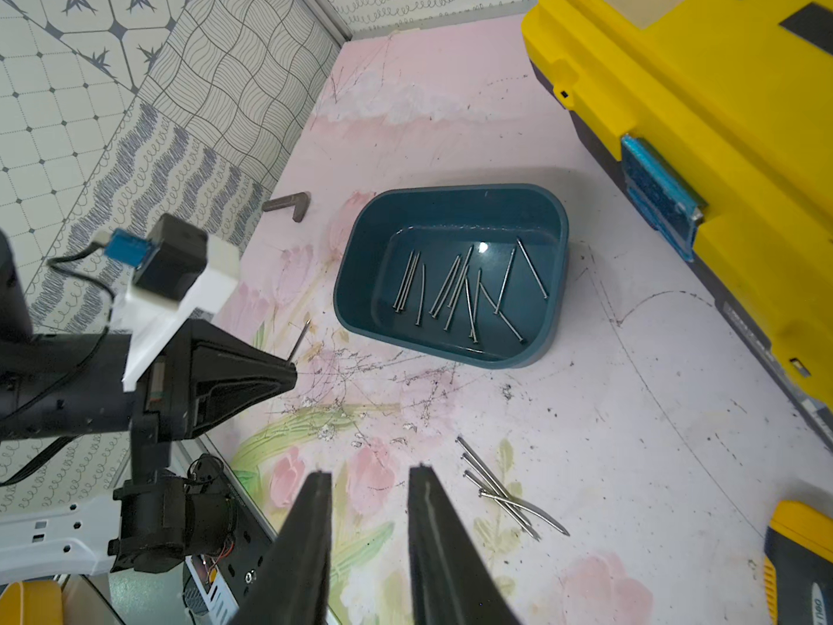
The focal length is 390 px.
Question: how far in front of the tool tip is the whole yellow-and-black utility knife located at (808, 579), along the approach
A. 1.4 centimeters
B. 6.5 centimeters
C. 3.1 centimeters
Answer: B. 6.5 centimeters

Question: Operator question: is the whole yellow-and-black utility knife located at (808, 579) to the gripper's left in this view?
A. Yes
B. No
Answer: B. No

Question: In the wrist cam, what up/down offset separates the end effector's pointing axis from the whole yellow-and-black utility knife located at (808, 579)?
A. 16.2 centimeters down
B. 16.2 centimeters up
Answer: A. 16.2 centimeters down

